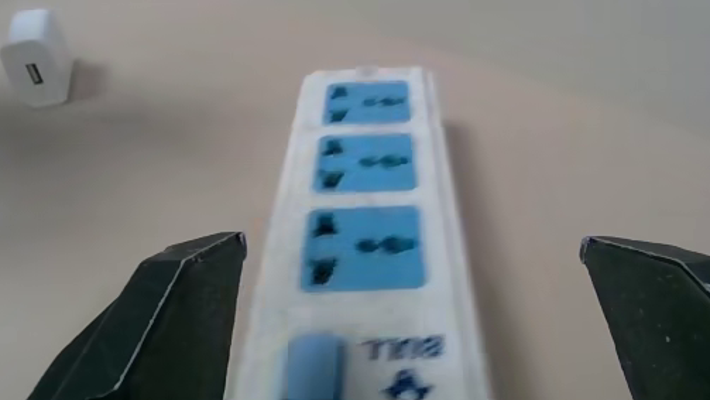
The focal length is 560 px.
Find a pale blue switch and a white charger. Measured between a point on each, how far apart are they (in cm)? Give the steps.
Pale blue switch: at (314, 375), depth ≈ 12.4 cm
White charger: at (37, 61), depth ≈ 30.3 cm
Offset across the image ≈ 20.4 cm
Depth offset = 30.3 − 12.4 = 17.9 cm
Distance = √(offset across the image² + depth offset²) = √(20.4² + 17.9²) = 27.1 cm
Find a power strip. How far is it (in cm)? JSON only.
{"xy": [360, 371], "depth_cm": 12.7}
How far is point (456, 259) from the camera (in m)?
0.157
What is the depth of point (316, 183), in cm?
18.5
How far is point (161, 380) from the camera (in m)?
0.065
